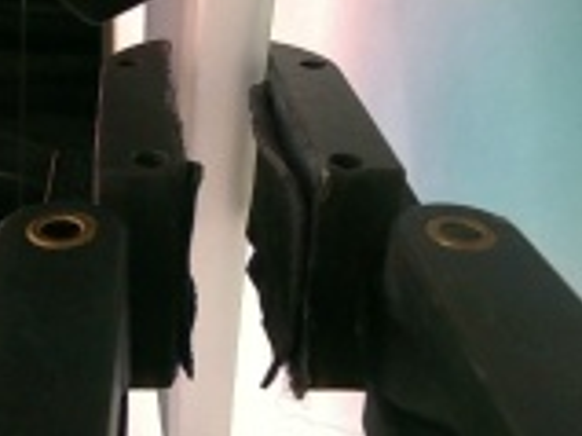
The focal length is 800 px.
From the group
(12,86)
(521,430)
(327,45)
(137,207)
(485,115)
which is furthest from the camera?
(12,86)

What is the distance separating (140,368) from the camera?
0.294 ft

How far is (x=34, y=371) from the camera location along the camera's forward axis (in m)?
0.058

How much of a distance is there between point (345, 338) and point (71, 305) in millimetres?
36

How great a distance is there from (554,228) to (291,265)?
8.5cm

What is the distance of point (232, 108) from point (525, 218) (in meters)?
0.082

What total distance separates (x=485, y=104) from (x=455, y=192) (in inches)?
0.83

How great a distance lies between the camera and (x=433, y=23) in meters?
0.190

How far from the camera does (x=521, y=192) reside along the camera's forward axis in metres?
0.167

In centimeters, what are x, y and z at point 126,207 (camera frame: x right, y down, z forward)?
(-1.8, -0.1, 8.4)

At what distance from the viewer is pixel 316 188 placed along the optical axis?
0.086 metres

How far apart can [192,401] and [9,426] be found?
68mm

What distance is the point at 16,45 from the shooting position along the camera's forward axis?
70.14 inches

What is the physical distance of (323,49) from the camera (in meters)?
0.238

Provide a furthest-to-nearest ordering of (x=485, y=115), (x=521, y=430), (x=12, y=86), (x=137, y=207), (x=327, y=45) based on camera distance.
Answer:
(x=12, y=86), (x=327, y=45), (x=485, y=115), (x=137, y=207), (x=521, y=430)

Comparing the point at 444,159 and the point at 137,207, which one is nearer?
the point at 137,207

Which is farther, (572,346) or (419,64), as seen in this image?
(419,64)

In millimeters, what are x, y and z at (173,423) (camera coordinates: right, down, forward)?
(-18, 31, 124)

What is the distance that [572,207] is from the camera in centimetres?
15.6

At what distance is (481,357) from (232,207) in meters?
0.053

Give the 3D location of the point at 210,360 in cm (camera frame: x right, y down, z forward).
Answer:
(-1.2, 2.1, 11.7)

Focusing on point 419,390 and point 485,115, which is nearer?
point 419,390

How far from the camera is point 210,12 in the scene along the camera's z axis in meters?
0.100
